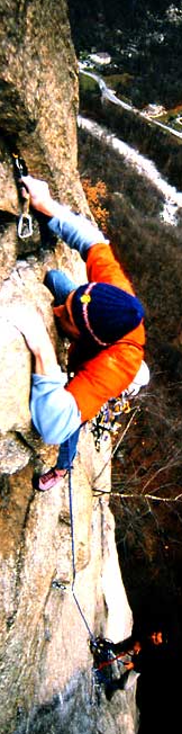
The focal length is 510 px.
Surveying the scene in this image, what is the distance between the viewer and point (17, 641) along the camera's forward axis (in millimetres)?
3673

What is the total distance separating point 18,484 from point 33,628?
1266mm

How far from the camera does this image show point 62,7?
9.86 feet

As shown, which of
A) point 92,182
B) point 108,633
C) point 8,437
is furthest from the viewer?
point 92,182

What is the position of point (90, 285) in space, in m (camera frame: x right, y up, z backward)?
(0.00, 0.46, -2.87)

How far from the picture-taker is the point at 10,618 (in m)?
3.50

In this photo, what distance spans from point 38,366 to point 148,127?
37.4 metres

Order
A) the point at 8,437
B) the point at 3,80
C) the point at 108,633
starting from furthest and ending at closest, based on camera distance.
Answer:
the point at 108,633, the point at 8,437, the point at 3,80

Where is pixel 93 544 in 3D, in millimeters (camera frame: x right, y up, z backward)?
(33, -2057, -6007)

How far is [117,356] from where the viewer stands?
287 centimetres

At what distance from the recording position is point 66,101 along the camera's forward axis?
348 cm

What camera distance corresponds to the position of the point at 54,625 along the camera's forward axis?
4542 mm

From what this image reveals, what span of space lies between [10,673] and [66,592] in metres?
1.27

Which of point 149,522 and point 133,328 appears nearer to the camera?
point 133,328

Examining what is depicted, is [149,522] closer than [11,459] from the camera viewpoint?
No

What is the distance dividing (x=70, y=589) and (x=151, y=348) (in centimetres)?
1288

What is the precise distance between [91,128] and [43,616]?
3504cm

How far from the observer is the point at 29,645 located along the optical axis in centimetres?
393

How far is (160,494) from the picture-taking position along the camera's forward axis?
1471 centimetres

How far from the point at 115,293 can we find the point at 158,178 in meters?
31.4

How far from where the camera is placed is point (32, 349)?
2.94 m

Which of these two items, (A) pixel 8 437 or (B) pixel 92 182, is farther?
(B) pixel 92 182

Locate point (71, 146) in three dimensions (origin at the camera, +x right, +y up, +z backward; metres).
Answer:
(-0.15, 1.66, -3.86)
